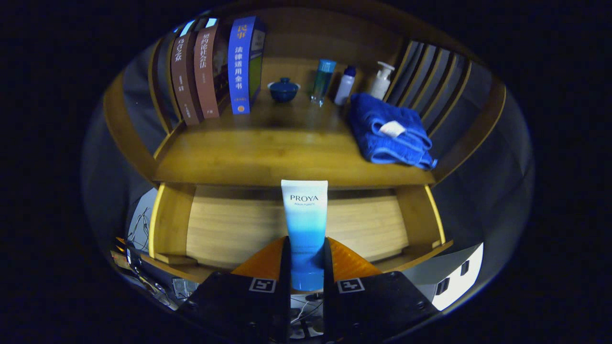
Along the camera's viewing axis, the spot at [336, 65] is 12.2 inches out.
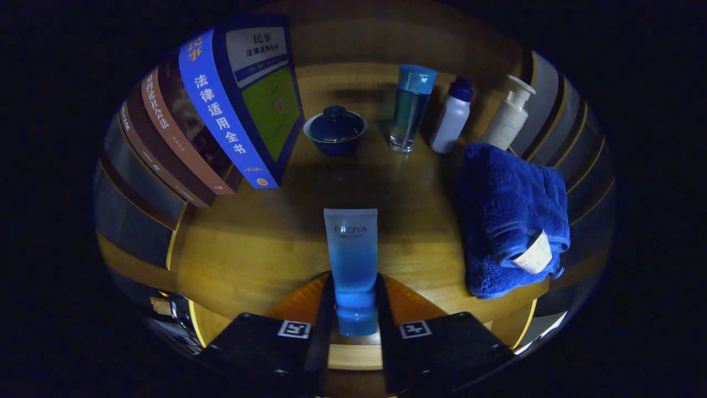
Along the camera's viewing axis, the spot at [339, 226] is 4.3 inches out.
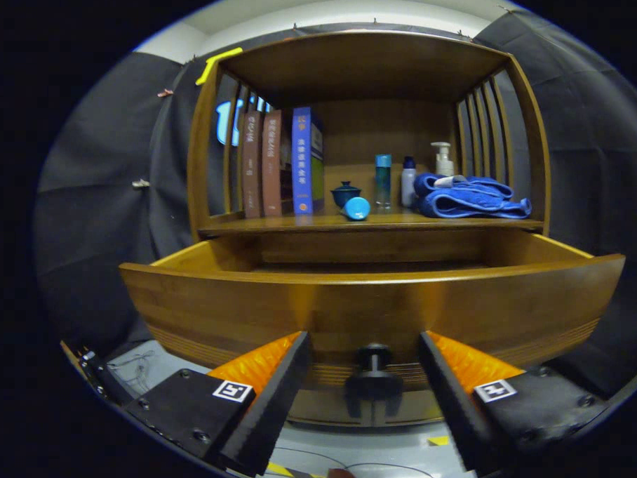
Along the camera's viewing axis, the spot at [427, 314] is 4.7 inches out.
